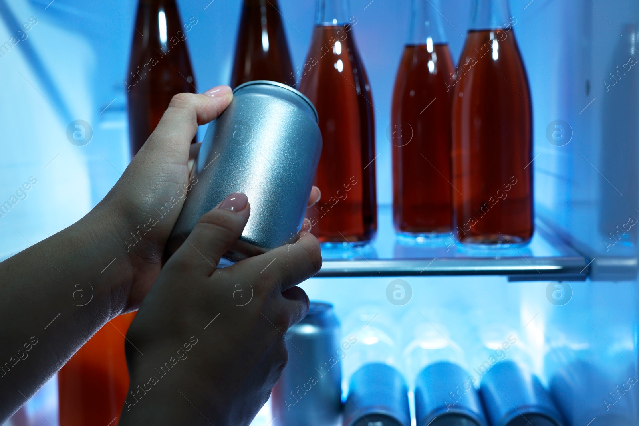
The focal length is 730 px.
Along its longest axis, the silver aluminum can at (257, 166) measures 105 mm.
The real-world width of the silver aluminum can at (257, 166) is close to 68 mm.
The range from the camera to the silver aluminum can at (257, 166) is 416 mm.
